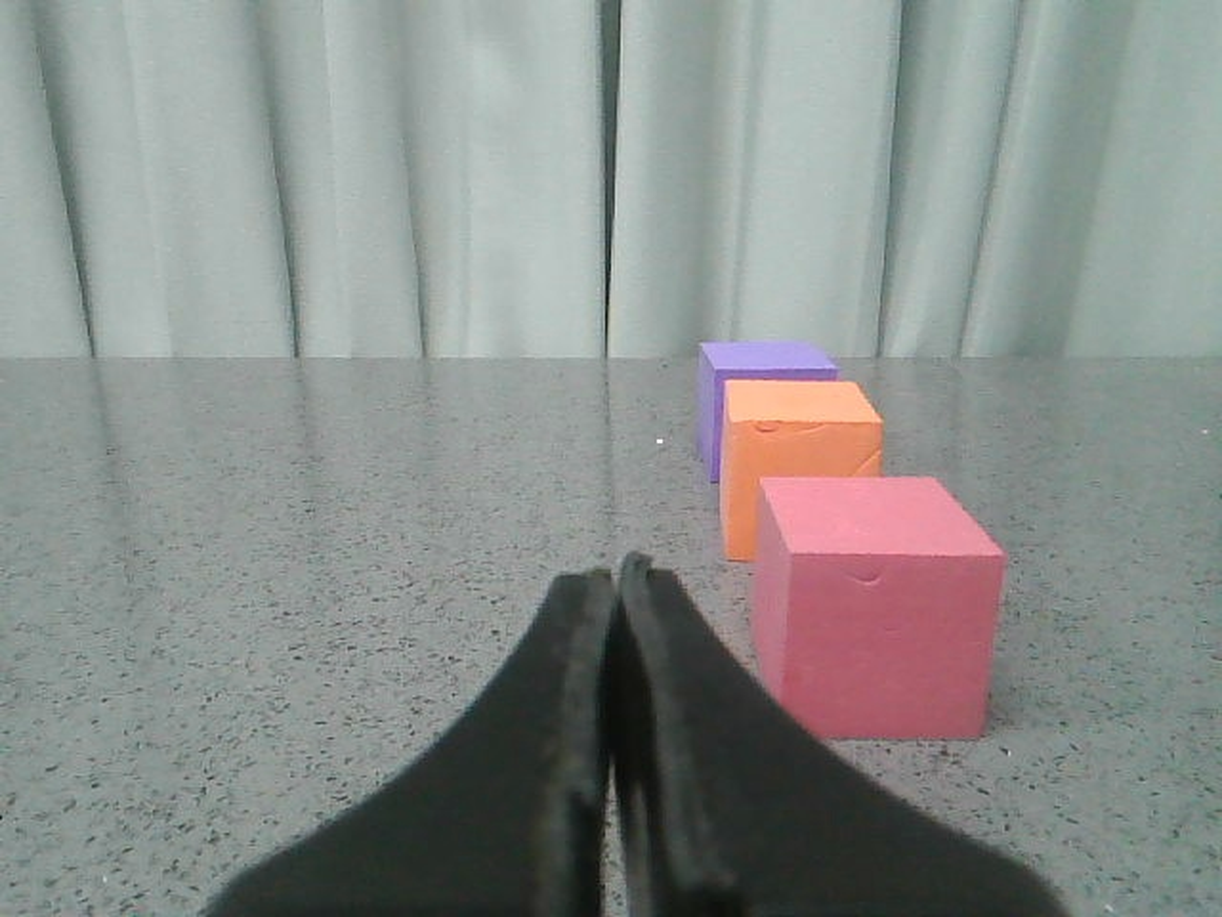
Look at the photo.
the purple cube at x=722, y=358 vs the pink cube at x=875, y=597 nearer: the pink cube
object width the pink cube at x=875, y=597: 79 mm
the pink cube at x=875, y=597 to the purple cube at x=722, y=358 dist: 232 mm
depth of the orange cube at x=787, y=428: 371 mm
